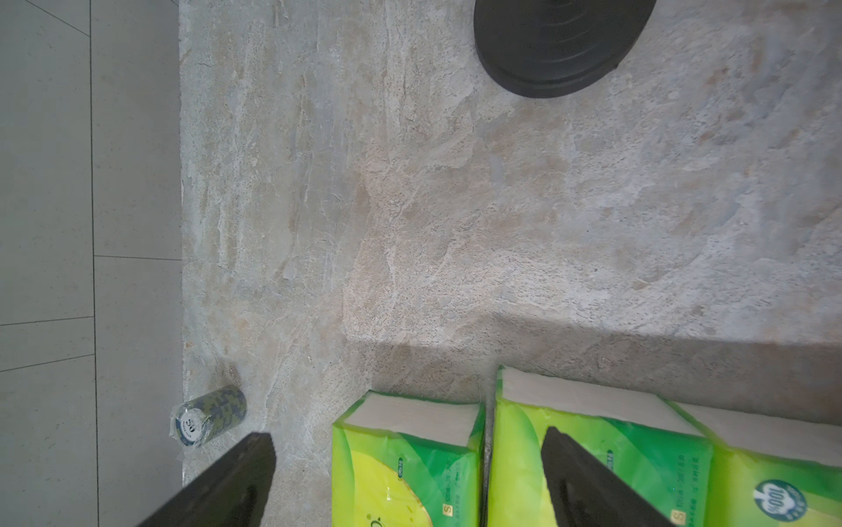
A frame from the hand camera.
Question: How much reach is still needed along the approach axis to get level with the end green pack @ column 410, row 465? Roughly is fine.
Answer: 0.05 meters or so.

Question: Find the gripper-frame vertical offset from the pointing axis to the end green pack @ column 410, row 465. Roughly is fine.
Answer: The gripper should go 0.08 meters down.

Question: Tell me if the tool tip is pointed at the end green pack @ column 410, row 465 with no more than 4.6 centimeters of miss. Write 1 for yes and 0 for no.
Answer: 0

